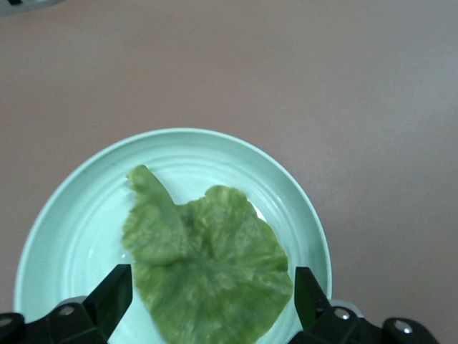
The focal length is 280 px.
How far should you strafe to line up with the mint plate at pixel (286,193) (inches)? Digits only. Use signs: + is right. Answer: 2
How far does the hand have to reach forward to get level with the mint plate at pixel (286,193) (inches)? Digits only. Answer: 3
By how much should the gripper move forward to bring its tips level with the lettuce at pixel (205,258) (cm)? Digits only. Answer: 4
